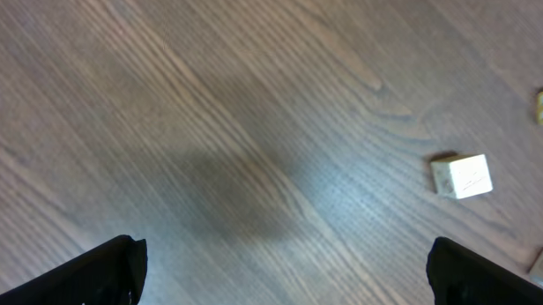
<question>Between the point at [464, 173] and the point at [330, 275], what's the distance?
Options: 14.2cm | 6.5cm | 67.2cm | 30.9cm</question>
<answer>14.2cm</answer>
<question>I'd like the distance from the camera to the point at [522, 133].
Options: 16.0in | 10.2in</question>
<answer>10.2in</answer>
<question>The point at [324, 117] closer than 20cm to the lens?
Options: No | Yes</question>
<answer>No</answer>
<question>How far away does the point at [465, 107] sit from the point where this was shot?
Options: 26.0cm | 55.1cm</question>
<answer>26.0cm</answer>
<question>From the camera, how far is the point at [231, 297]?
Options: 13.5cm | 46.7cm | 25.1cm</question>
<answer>25.1cm</answer>
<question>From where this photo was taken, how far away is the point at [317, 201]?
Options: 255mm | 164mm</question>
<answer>255mm</answer>
